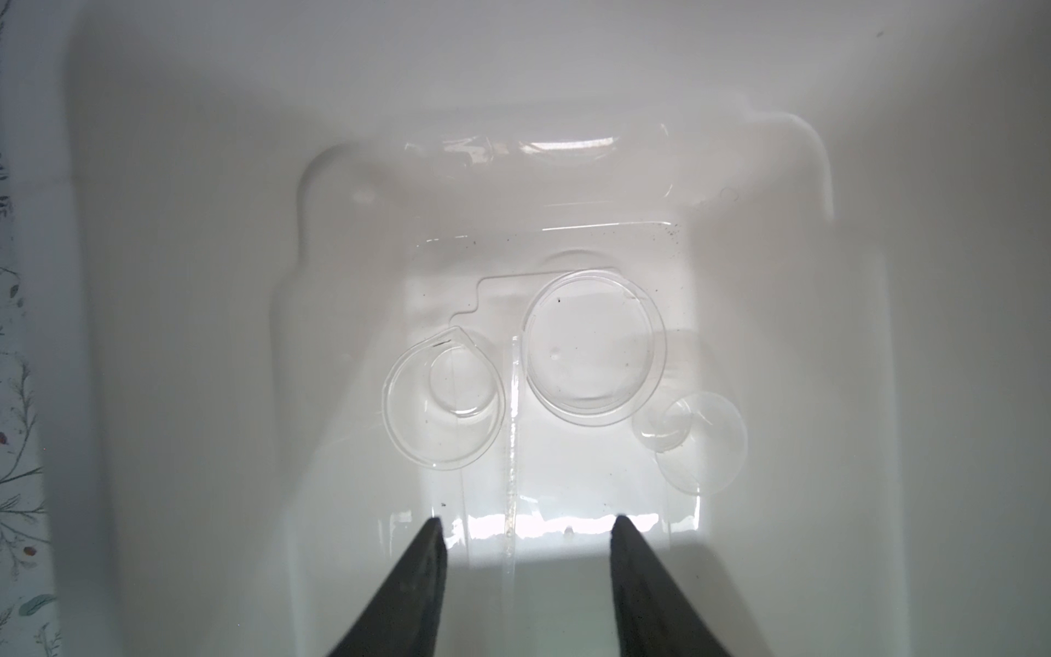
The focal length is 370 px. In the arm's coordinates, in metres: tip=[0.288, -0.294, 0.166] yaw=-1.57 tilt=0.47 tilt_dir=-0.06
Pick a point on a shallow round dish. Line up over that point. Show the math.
Shallow round dish: pixel (593, 336)
Going straight down, the gripper lands at: (515, 411)
Error right in the image ≈ 0.051 m
Error up in the image ≈ 0.047 m
Image right, in the arm's axes = (cos(yaw), sin(yaw)) = (cos(-1.57), sin(-1.57)) = (0.001, -1.000)
Image up, in the arm's axes = (-sin(yaw), cos(yaw)) = (1.000, 0.001)
Move = error right × image right + error up × image up = 0.051 × (0.001, -1.000) + 0.047 × (1.000, 0.001) = (0.047, -0.051) m
New position = tip + move = (0.288, -0.294) + (0.047, -0.051) = (0.335, -0.345) m
Distance to move = √(0.047² + (-0.051)²) = 0.069 m
Lined up before moving (within 0.02 m)? 0.069 ≥ 0.02, so no
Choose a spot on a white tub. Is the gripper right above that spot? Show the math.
White tub: pixel (862, 272)
Going straight down, the gripper lands at: (515, 411)
Error right in the image ≈ 0.121 m
Error up in the image ≈ 0.070 m
Image right, in the arm's axes = (cos(yaw), sin(yaw)) = (cos(-1.57), sin(-1.57)) = (0.001, -1.000)
Image up, in the arm's axes = (-sin(yaw), cos(yaw)) = (1.000, 0.001)
Move = error right × image right + error up × image up = 0.121 × (0.001, -1.000) + 0.070 × (1.000, 0.001) = (0.070, -0.121) m
New position = tip + move = (0.288, -0.294) + (0.070, -0.121) = (0.358, -0.415) m
Distance to move = √(0.070² + (-0.121)²) = 0.140 m
Lined up (within 0.02 m)? 0.140 ≥ 0.02, so no
